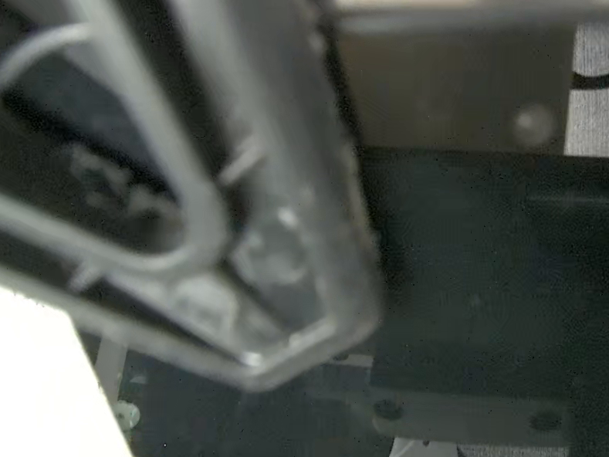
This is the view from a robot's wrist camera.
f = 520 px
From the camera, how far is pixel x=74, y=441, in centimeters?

28.7 cm from the camera.

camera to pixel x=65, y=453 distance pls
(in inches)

Estimated at 11.3 in.

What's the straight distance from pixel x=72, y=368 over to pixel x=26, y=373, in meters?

roughly 0.022 m

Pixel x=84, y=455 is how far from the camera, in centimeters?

I'd say 28.6 cm.

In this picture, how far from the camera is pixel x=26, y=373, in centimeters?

29.7 cm.

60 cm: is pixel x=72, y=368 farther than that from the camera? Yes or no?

no

